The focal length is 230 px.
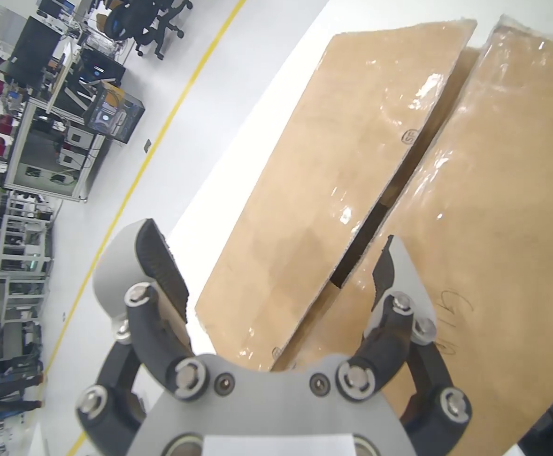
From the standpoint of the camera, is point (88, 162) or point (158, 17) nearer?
point (158, 17)

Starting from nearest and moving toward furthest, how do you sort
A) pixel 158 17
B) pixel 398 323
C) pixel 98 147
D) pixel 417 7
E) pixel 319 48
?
1. pixel 398 323
2. pixel 417 7
3. pixel 319 48
4. pixel 158 17
5. pixel 98 147

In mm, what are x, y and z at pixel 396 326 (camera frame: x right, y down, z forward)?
(36, 30, 67)

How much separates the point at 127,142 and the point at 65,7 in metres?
3.330

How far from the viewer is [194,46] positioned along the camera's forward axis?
1.984m

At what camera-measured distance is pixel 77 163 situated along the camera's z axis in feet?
8.889

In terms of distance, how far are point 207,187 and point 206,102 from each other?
60.39 inches

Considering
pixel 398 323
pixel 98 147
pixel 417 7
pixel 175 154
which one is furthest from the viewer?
pixel 98 147

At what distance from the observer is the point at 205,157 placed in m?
1.600

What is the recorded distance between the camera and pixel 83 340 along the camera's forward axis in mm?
2381

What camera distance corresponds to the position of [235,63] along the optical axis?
1587 millimetres

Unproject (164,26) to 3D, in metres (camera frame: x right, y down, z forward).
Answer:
(-1.175, -2.106, 2.178)

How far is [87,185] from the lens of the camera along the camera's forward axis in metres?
3.126

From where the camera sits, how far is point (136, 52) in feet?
9.466

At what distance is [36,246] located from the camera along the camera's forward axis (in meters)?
3.708

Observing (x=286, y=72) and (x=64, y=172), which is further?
(x=64, y=172)

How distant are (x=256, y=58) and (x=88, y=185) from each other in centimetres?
310.9

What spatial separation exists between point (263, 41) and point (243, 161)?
4.917ft

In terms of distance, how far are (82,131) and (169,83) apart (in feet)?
4.485

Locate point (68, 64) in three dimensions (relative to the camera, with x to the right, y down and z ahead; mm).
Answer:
(-2029, -1593, 1959)

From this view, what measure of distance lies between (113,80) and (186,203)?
9.146 ft

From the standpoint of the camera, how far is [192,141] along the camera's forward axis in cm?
172.8

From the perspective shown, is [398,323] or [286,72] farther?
[286,72]
